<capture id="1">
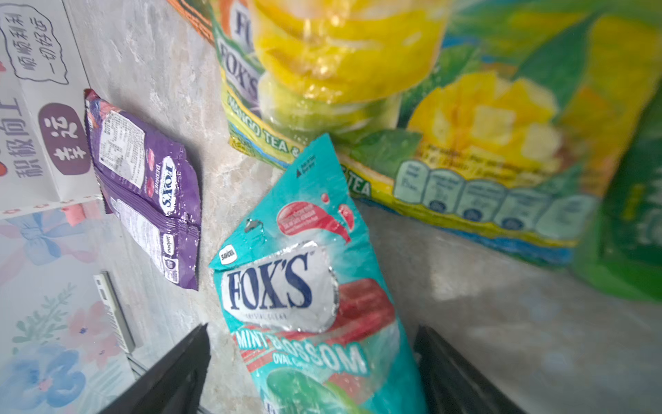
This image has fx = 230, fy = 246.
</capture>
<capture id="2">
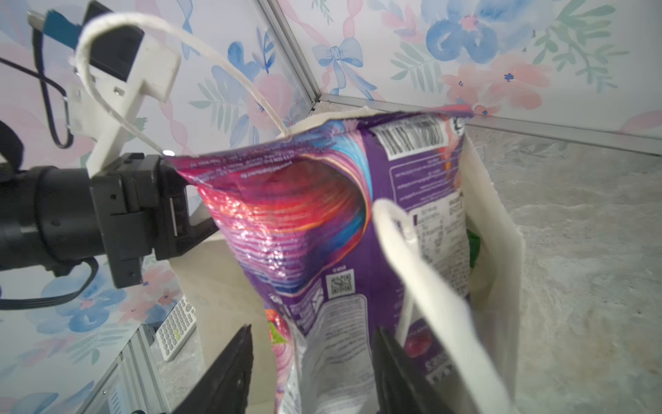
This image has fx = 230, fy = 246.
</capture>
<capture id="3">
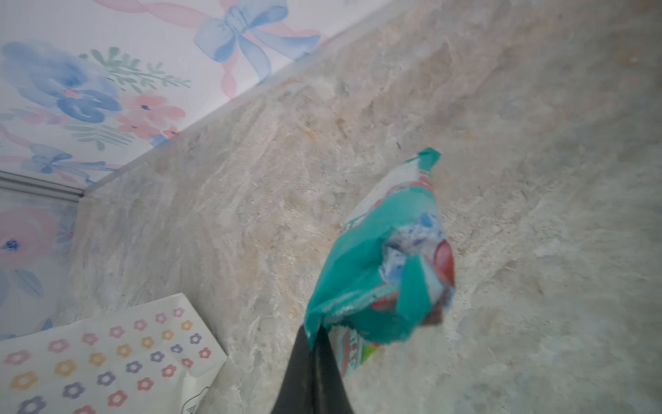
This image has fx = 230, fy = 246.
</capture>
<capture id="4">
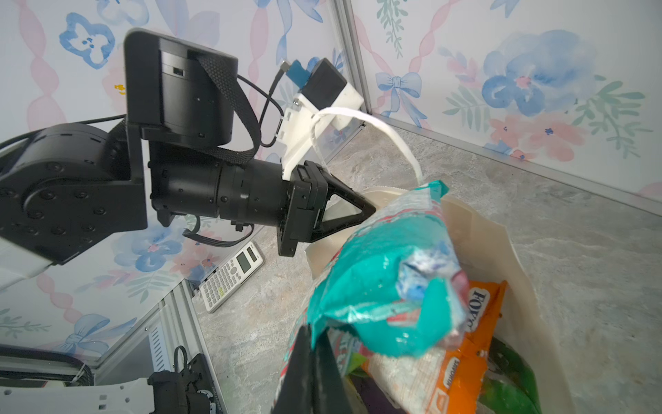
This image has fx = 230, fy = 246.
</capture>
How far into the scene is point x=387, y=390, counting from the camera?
17.0 cm
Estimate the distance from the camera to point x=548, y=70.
37.1 cm
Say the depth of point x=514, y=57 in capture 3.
22.9 cm
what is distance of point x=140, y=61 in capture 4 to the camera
13.6 cm
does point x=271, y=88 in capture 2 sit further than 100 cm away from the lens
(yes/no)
no
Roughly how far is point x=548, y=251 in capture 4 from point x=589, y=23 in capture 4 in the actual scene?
30.5 cm
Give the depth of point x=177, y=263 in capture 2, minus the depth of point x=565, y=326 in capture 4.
-14.8 cm
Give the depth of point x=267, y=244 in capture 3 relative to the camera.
31.1 cm
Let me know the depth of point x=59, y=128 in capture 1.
25.1 cm
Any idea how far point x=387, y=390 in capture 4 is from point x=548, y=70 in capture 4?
50.1 cm
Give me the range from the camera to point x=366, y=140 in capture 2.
9.8 cm
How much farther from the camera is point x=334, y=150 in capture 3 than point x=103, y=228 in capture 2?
16.3 cm
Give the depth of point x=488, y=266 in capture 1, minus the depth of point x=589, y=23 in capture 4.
-23.2 cm
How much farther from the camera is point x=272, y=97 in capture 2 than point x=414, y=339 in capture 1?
50.3 cm
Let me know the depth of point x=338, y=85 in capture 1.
6.1 cm
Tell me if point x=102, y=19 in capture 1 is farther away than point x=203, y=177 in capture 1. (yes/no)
yes
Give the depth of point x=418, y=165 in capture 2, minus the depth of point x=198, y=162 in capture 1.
-6.7 cm
